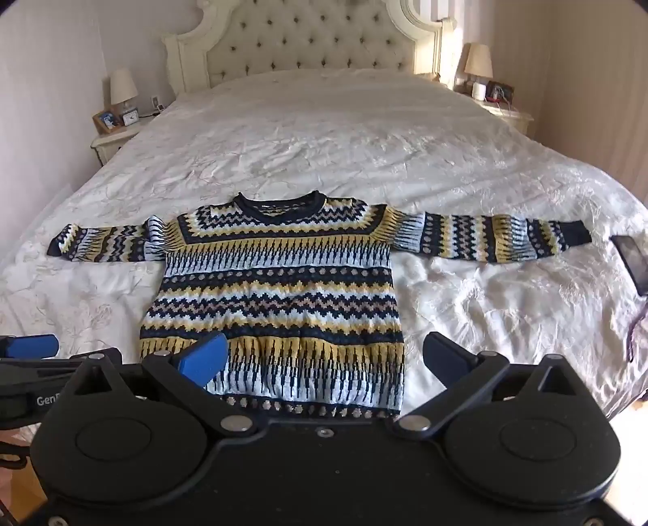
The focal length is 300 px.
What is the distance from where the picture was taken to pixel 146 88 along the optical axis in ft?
4.820

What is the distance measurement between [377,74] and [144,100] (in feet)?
4.936

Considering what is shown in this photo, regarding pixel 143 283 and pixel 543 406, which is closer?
pixel 543 406

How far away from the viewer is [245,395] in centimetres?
32.6

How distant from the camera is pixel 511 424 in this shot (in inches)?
1.93

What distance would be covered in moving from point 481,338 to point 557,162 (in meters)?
0.631

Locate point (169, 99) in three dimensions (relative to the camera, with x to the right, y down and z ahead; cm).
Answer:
(-103.0, -109.0, 156.1)

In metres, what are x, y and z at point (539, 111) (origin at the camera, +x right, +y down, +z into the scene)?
(1.612, -1.169, 1.640)

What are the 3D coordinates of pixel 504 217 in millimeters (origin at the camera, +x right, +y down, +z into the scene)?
(343, -93, 508)

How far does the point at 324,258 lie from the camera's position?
1.582 ft

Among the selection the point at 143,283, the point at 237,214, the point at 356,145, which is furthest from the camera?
the point at 356,145

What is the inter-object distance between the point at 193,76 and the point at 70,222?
1378mm

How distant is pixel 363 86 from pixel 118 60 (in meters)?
1.633

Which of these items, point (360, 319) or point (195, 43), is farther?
point (195, 43)

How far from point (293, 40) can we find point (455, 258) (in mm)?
1620

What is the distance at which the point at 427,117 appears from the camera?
1.027 metres

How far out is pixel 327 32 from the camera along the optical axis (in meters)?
1.356

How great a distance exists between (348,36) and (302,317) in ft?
5.650

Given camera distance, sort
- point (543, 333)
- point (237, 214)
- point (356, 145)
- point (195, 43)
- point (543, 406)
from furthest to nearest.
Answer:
point (195, 43), point (356, 145), point (237, 214), point (543, 333), point (543, 406)

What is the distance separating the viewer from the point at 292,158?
76.8 centimetres

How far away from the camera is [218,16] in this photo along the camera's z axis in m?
1.204

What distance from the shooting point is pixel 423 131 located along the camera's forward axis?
92.2cm

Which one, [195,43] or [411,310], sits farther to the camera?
[195,43]
